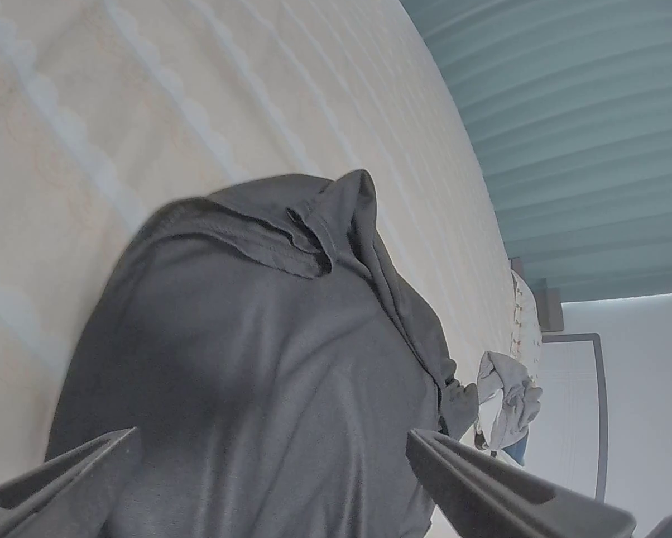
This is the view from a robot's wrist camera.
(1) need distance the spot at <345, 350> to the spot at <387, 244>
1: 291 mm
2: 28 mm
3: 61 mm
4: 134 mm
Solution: 4
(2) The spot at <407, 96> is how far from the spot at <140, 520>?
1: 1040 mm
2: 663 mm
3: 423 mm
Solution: 2
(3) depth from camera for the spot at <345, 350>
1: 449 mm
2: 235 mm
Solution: 2
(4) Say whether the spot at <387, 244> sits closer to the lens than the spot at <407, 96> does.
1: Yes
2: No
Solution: 1
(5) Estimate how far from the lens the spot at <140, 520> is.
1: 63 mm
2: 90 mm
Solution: 2
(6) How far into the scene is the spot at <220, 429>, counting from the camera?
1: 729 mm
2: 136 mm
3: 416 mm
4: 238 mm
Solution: 2
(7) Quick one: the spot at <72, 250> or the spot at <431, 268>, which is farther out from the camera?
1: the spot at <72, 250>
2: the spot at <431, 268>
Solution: 2
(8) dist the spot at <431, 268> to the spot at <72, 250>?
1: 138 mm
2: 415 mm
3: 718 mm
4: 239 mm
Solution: 2
